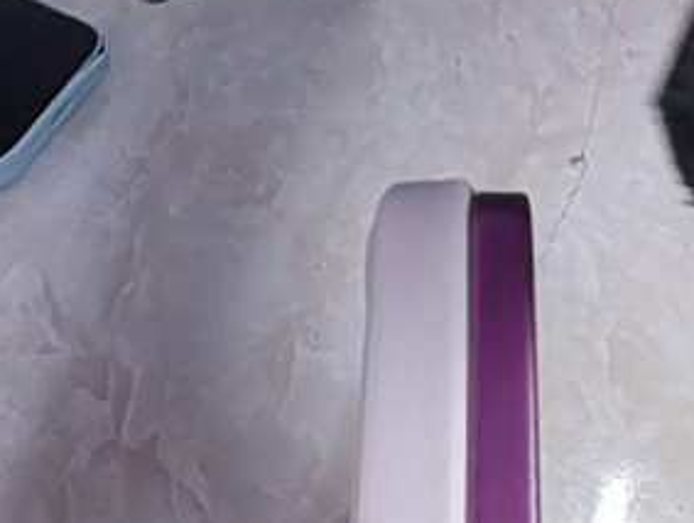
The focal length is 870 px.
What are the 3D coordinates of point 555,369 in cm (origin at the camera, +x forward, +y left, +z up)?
(25.6, -6.2, -3.3)

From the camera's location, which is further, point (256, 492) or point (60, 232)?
point (60, 232)

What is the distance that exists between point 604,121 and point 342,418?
15.4 centimetres

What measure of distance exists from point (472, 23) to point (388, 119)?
0.06 m

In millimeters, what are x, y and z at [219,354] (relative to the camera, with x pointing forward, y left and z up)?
(247, 37, -27)

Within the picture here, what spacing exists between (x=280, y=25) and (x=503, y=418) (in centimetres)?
25.6

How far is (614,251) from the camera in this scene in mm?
281

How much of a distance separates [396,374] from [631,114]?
0.845 ft

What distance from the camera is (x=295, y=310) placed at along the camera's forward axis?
0.843 feet

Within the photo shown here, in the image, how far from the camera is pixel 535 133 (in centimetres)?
30.4

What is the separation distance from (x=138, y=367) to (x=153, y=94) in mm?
102

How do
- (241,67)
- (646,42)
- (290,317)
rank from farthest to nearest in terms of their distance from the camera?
(646,42)
(241,67)
(290,317)

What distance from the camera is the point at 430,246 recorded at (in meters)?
0.10

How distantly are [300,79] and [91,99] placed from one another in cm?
7.4

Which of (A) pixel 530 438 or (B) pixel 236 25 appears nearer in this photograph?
(A) pixel 530 438

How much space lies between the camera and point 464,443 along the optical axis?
0.279 feet

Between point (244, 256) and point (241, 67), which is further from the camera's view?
point (241, 67)

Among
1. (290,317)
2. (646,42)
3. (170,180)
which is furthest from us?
(646,42)

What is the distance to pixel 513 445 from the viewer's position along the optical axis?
0.09 m

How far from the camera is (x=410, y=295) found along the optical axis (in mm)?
95

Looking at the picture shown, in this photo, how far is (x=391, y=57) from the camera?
31.5cm

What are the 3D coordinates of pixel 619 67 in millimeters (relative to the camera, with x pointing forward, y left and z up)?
(329, -109, 77)

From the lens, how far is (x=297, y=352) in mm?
250
